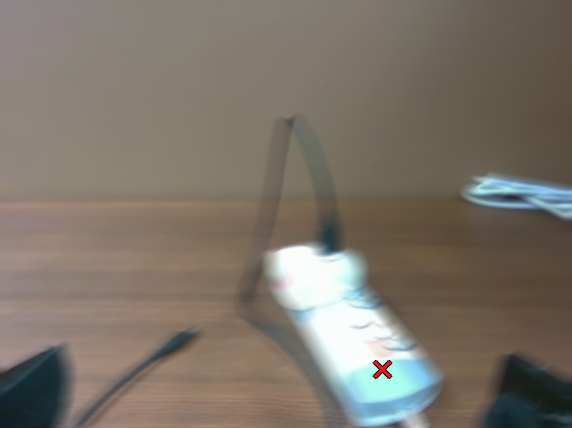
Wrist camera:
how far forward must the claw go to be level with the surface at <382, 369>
The surface at <382, 369> lies ahead of the gripper tips, along the gripper axis, by 165 millimeters.
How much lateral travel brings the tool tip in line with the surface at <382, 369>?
The left/right displacement of the surface at <382, 369> relative to the tool tip is 70 millimeters right.
